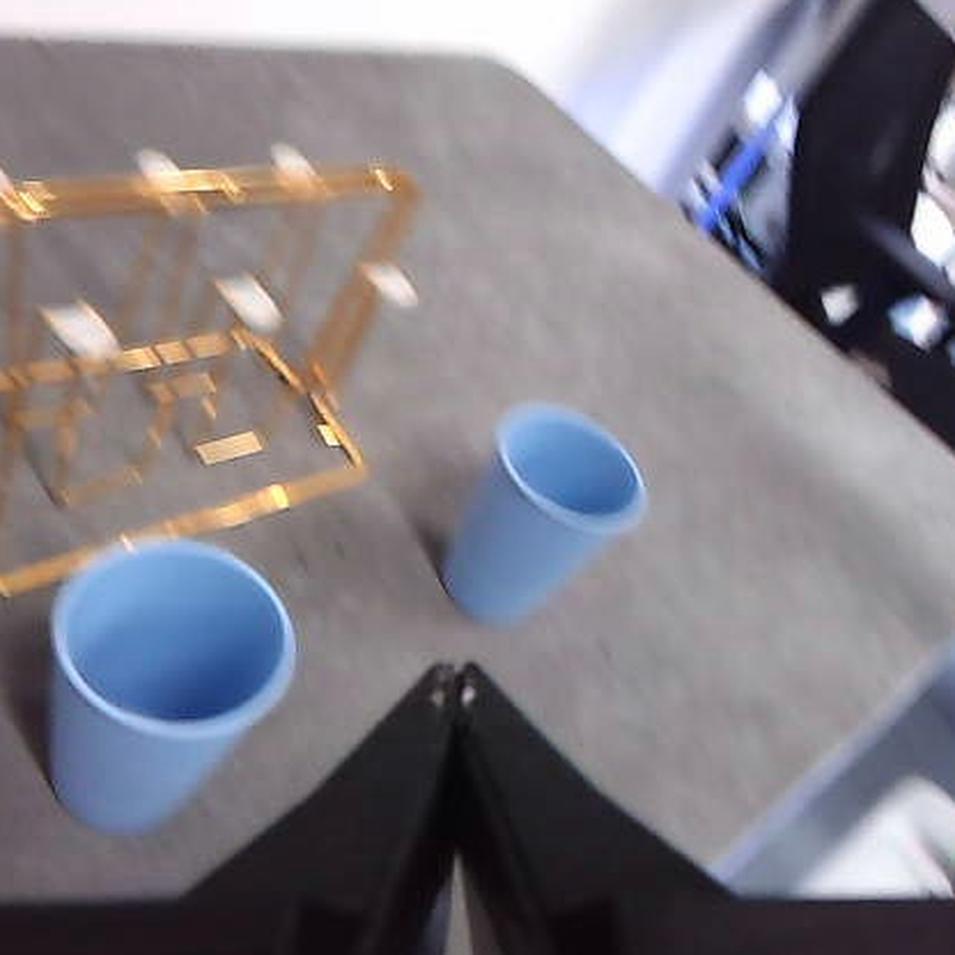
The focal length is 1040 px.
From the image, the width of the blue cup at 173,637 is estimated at 0.108 metres.
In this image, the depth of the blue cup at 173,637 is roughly 0.427 metres.
